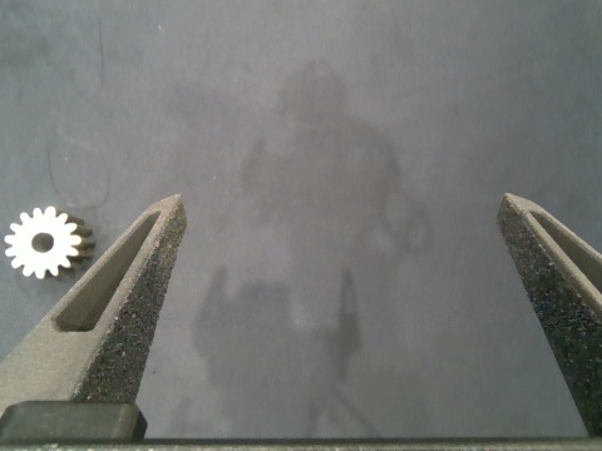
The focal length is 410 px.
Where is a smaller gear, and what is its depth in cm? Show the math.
Pixel: (52, 243)
Opposite edges: (44, 211), (54, 276)
Apparent span = √((54 - 44)² + (276 - 211)²) = 66 px
True span ≈ 4.8 cm
Depth = focal length × true span / apparent span = 410 × 4.8 / 66 = 29.8 cm
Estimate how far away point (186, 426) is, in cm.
31.5
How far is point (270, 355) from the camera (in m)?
0.33
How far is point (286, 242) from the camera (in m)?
0.34
